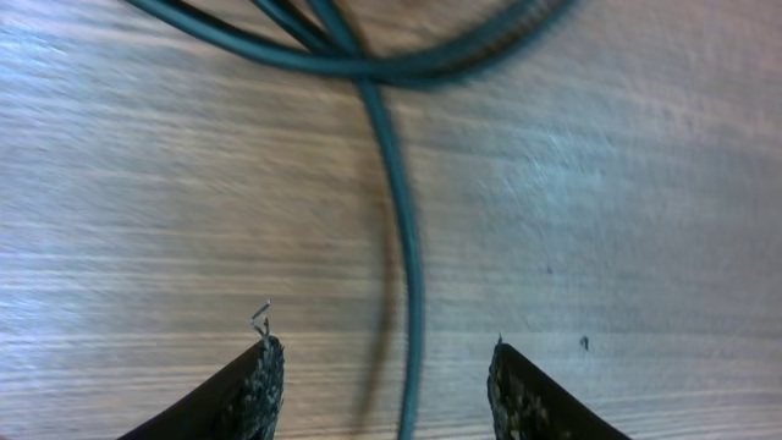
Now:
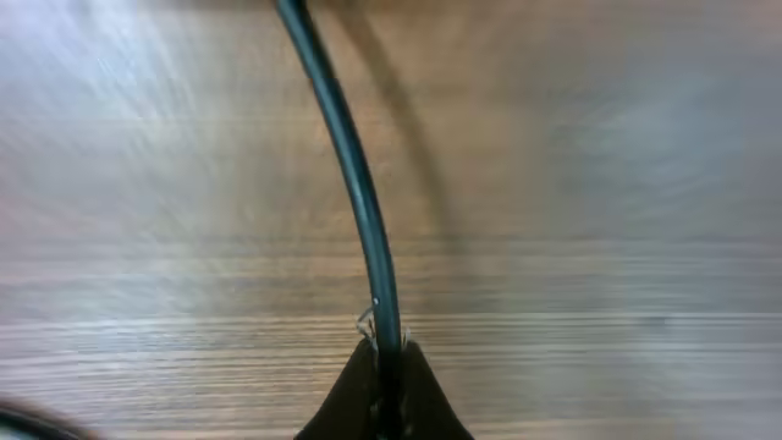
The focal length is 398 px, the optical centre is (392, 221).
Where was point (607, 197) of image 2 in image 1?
[572, 241]
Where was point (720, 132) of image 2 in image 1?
[654, 198]
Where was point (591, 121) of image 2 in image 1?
[571, 179]
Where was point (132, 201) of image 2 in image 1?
[145, 208]
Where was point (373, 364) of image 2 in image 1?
on the gripper
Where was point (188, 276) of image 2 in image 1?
[191, 289]
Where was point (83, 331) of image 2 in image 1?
[55, 343]
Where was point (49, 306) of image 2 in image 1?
[17, 314]
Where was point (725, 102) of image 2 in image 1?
[660, 176]
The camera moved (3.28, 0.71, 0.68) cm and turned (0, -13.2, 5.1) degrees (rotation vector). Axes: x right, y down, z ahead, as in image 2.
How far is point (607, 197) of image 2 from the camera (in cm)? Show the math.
In image 1: (572, 241)
Lens distortion: small
With the camera's turn undone = (572, 241) rotated by (0, 13.2, -5.1) degrees = (699, 221)
Parallax in x = 699 - 607 = 92 px
Pixels from centre = 699 - 392 = 307 px
Depth = (focal length · move right - pixels from centre · move ahead) / parallax = (398 · 3.28 - 307 · 0.68) / 92 = (1305.44 - 208.76) / 92 = 1096.68 / 92 = 11.9 cm
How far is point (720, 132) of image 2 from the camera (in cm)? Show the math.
In image 1: (654, 198)
Lens distortion: small
With the camera's turn undone = (654, 198) rotated by (0, 13.2, -5.1) degrees = (808, 160)
Parallax in x = 808 - 720 = 88 px
Pixels from centre = 808 - 392 = 416 px
Depth = (focal length · move right - pixels from centre · move ahead) / parallax = (398 · 3.28 - 416 · 0.68) / 88 = (1305.44 - 282.88) / 88 = 1022.56 / 88 = 11.6 cm
